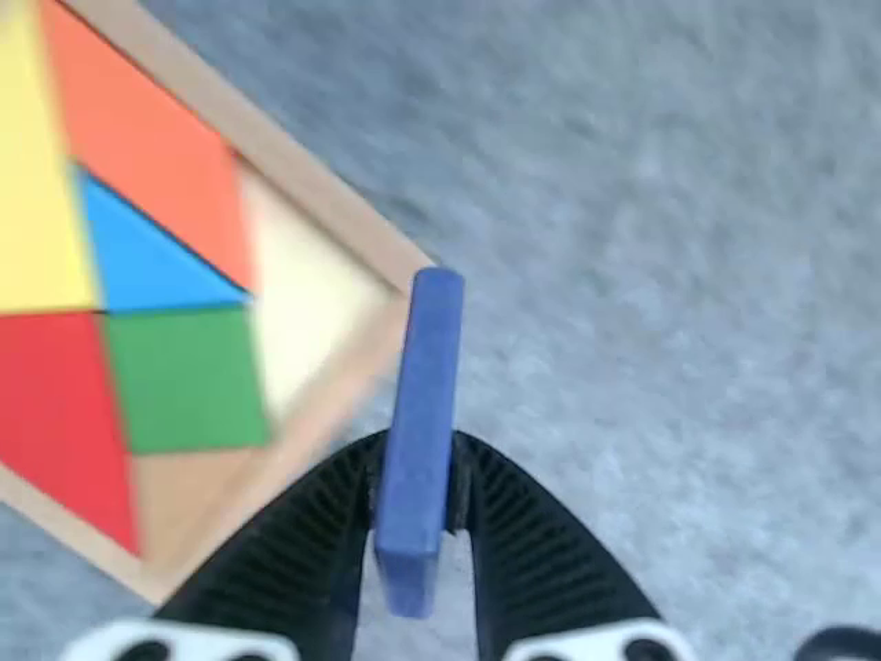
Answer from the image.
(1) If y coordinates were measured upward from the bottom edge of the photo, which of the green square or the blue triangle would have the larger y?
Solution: the blue triangle
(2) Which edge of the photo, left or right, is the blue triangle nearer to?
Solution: left
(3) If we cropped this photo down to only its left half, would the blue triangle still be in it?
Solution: yes
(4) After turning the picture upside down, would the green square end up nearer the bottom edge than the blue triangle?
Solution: no
